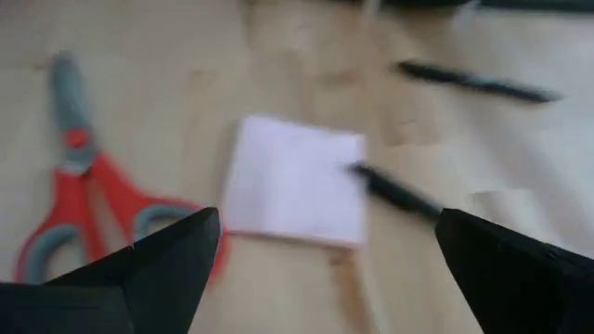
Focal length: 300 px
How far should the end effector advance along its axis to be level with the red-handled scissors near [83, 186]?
Around 3.7 cm forward.

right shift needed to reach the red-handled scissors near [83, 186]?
nope

